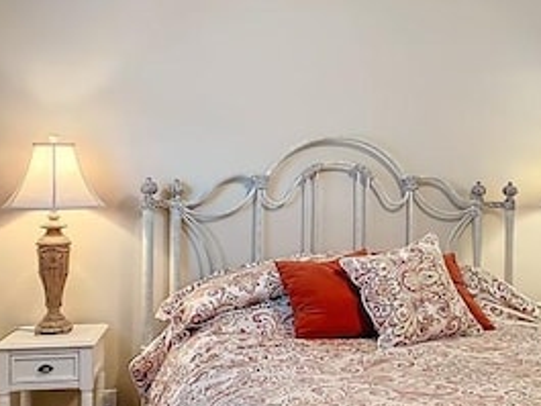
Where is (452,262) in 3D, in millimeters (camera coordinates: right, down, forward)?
(803, 259, 2832)

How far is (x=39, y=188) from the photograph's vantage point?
268 cm

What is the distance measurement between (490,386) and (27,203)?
1858mm

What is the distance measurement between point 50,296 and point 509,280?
2244mm

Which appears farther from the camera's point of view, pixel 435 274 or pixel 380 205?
pixel 380 205

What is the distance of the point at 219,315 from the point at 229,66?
1.20 m

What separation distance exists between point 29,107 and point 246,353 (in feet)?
5.00

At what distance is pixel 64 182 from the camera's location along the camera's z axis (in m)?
2.70

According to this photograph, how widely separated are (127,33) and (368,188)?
1.34m

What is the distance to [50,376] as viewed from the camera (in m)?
2.61

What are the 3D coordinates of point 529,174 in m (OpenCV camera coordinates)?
(1.41, -0.16, 3.46)

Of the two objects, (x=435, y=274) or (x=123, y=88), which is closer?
(x=435, y=274)

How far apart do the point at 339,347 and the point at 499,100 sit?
6.03 ft

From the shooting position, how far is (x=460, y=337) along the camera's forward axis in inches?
94.9

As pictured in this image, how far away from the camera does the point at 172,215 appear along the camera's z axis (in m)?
3.02

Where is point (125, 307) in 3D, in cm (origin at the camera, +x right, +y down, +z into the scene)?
(-64, 47, 303)

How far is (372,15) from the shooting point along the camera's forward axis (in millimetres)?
3273

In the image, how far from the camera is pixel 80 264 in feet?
9.82

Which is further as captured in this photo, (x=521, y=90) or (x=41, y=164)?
(x=521, y=90)

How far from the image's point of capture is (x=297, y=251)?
3.16m

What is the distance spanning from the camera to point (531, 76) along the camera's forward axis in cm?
347
